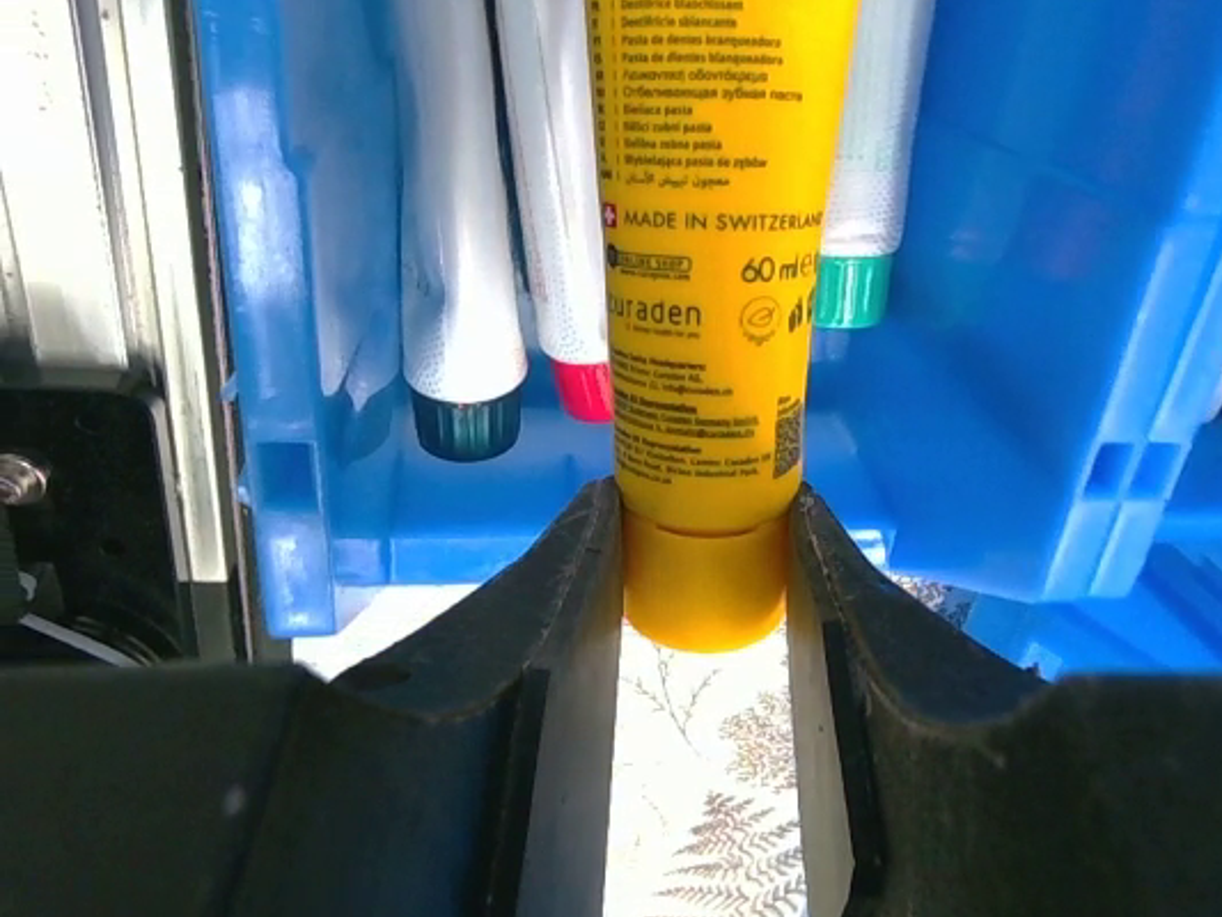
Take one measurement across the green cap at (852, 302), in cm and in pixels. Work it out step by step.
Actual size ≈ 1.8 cm
Opposite edges: (852, 257), (852, 328)
Apparent size = 328 − 257 = 71 px
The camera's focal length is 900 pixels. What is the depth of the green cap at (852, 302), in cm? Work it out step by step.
Distance from the camera = focal length × actual size / apparent size = 900 × 1.8 / 71 = 22.8 cm
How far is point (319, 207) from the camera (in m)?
0.128
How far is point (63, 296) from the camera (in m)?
0.222
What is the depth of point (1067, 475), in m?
0.167
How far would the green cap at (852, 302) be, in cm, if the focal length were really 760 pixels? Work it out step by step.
Distance from the camera = focal length × actual size / apparent size = 760 × 1.8 / 71 = 19.3 cm
